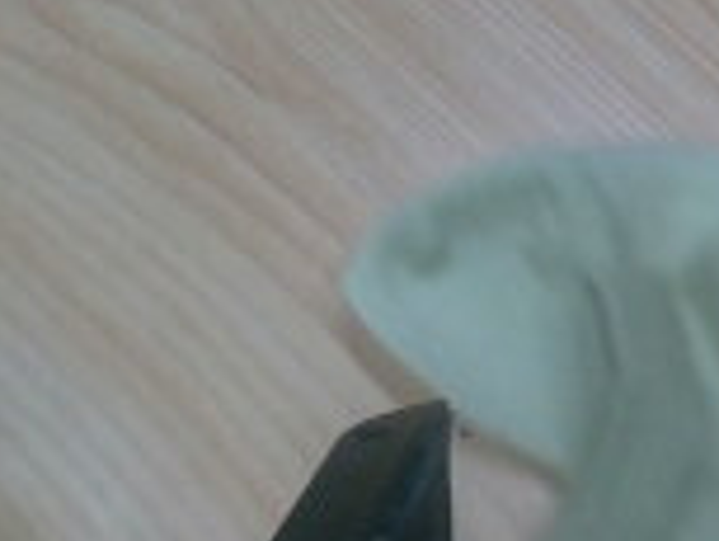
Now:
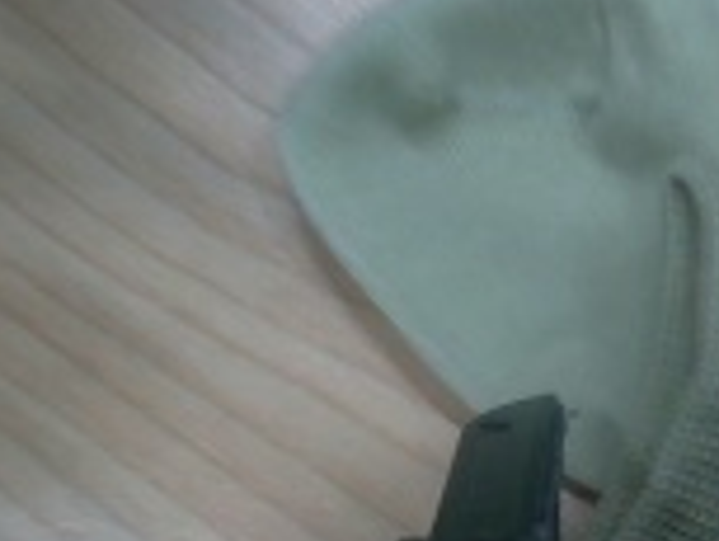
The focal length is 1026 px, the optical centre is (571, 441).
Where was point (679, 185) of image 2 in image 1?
moved
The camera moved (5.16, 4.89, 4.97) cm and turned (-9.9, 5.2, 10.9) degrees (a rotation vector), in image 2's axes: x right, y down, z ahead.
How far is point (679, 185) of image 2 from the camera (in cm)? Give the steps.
In image 1: it moved, so can't triangulate
Depth by eye ≈ 10.3 cm
